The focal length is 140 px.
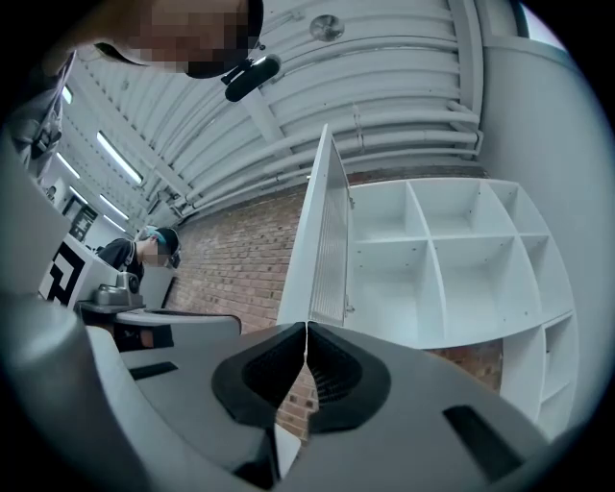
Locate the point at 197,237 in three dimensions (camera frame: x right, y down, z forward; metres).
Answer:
(-1.581, -0.179, 1.794)

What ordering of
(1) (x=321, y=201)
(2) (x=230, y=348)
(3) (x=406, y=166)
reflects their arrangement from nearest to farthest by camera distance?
(2) (x=230, y=348), (1) (x=321, y=201), (3) (x=406, y=166)

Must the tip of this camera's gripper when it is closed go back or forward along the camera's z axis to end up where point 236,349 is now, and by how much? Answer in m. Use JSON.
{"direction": "back", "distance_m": 0.041}

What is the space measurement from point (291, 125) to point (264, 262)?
54.87 inches

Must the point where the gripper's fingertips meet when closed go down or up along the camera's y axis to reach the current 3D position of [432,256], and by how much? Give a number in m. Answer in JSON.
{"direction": "up", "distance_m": 0.035}

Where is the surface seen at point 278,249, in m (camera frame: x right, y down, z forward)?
(-0.218, -0.006, 1.065)

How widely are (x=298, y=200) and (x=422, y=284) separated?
3.766 ft

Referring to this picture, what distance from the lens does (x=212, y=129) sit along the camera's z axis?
1.232 metres

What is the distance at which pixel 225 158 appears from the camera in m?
1.580

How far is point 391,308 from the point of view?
0.540 m

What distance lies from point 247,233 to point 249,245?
0.588 feet

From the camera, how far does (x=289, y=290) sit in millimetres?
149

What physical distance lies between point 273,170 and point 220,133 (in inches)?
36.46

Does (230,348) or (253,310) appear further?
(253,310)

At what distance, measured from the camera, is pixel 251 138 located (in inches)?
53.30

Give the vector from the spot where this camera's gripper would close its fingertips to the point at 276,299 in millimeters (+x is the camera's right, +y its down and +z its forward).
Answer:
(-185, 249, 751)

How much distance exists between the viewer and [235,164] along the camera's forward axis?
1.264 metres

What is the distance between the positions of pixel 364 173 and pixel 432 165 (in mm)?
644

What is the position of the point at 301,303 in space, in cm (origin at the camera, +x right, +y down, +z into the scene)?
(-0.7, 5.8, 15.4)

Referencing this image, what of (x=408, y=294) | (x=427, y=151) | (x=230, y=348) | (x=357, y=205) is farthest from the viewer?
(x=427, y=151)

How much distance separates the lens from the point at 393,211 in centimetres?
71.0

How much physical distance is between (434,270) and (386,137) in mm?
1066

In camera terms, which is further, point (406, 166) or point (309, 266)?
point (406, 166)

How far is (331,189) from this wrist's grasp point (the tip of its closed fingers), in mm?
295

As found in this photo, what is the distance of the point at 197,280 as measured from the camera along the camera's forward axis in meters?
1.292

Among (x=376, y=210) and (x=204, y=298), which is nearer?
(x=376, y=210)

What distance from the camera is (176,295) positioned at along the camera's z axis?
134.0 cm
